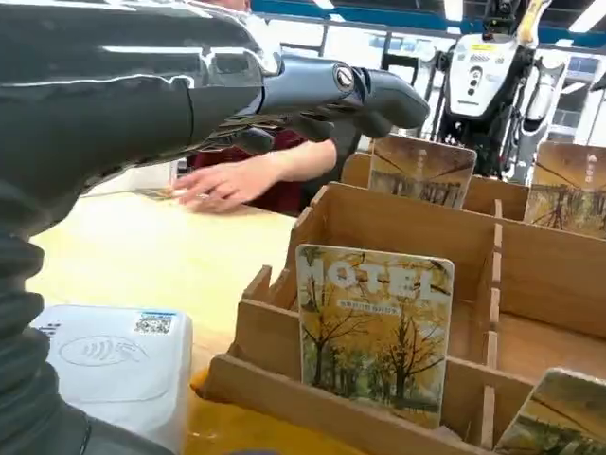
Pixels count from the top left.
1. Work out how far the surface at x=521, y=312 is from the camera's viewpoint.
21.4 cm.
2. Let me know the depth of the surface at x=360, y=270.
13.6 cm.
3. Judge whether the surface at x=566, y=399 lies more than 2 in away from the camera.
Yes.
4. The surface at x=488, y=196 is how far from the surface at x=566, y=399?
15.2 cm.
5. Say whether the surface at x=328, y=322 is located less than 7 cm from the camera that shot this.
No.
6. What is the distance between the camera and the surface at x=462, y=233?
21.5 cm.
